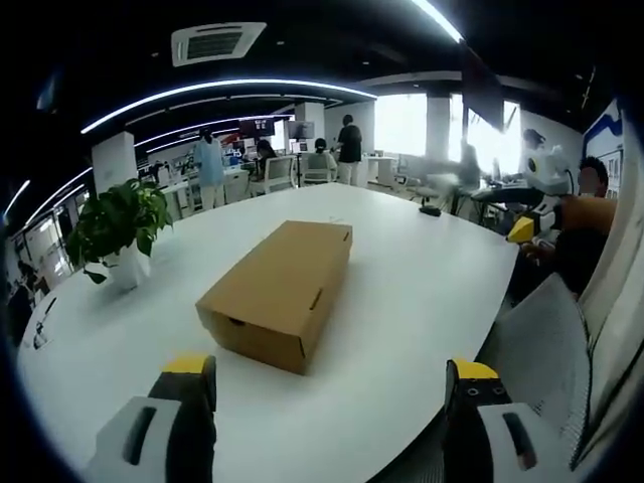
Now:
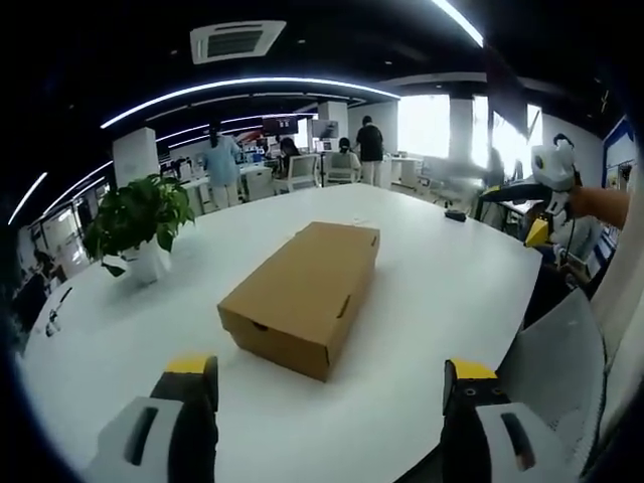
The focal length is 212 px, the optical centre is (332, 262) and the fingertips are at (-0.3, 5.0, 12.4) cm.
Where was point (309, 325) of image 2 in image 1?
[283, 318]
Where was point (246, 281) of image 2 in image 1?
[222, 278]
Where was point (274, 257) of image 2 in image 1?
[249, 255]
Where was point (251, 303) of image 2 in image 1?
[227, 300]
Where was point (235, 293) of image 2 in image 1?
[212, 291]
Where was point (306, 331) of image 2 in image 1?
[280, 324]
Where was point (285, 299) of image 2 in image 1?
[260, 294]
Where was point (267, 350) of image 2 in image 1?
[246, 347]
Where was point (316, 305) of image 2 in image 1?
[290, 298]
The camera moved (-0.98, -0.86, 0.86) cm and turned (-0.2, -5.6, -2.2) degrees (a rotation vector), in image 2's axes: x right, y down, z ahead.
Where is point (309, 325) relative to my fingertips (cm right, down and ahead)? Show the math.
Match in image 1: (283, 318)
Lens distortion: small
Corrected for the turn = (283, 318) rotated by (0.2, 5.6, 2.2) degrees = (302, 315)
Parallax in y = 315 − 325 = -10 px
Pixels from centre = 315 − 262 = 53 px
Depth = (focal length × move down − pixels from centre × move ahead) / parallax = (212 × (-0.86) − 53 × 0.86) / (-10) = (-182.32 − 45.58) / (-10) = -227.9 / (-10) = 22.8 cm
Right of the camera ≈ -2.5 cm
Down from the camera ≈ 7.0 cm
Offset = (right, down, depth) − fingertips = (-2.5, 7.0, 22.8) − (-0.3, 5.0, 12.4) = (-2.2, 2.0, 10.4) cm
Would closing now pinch that exact spot? no
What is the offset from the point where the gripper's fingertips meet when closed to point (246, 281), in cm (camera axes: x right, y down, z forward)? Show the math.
Match in image 1: (222, 278)
Lens distortion: small
Corrected for the turn = (222, 278) rotated by (0.2, 5.6, 2.2) degrees = (247, 273)
Parallax in y = 273 − 281 = -8 px, too small to triangulate
Estimated depth ≈ 28.9 cm
Right of the camera ≈ -12.5 cm
Down from the camera ≈ 2.7 cm
Offset = (right, down, depth) − fingertips = (-12.5, 2.7, 28.9) − (-0.3, 5.0, 12.4) = (-12.2, -2.3, 16.5) cm
Would closing now pinch that exact spot? no
